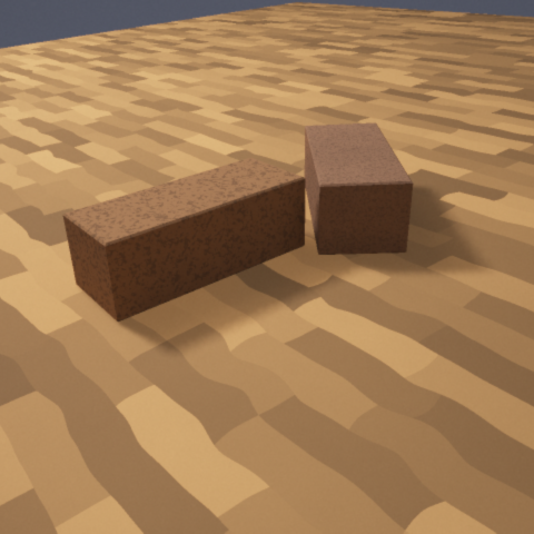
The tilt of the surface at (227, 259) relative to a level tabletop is 90°.
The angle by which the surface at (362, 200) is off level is 90°.
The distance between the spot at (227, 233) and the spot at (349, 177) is 58 millimeters.
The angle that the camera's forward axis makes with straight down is 61°.
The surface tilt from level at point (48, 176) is 0°.
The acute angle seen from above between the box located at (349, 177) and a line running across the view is 89°.
